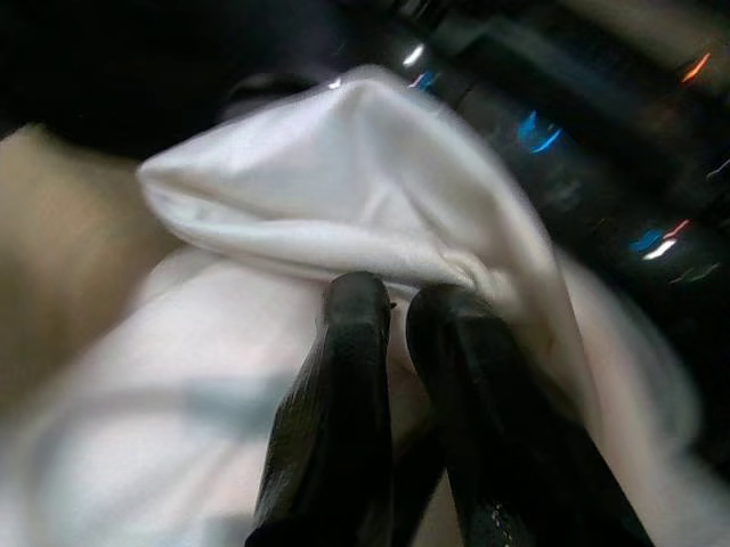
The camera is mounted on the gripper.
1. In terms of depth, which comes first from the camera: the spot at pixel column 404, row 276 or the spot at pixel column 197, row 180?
The spot at pixel column 404, row 276
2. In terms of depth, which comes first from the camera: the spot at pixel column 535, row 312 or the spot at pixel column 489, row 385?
The spot at pixel column 489, row 385
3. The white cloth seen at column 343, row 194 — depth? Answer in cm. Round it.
11 cm
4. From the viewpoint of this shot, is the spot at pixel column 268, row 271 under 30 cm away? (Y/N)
Y
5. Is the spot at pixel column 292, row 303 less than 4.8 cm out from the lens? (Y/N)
N
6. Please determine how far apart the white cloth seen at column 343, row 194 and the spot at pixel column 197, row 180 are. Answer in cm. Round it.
4 cm
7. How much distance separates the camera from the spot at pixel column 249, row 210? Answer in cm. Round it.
11 cm
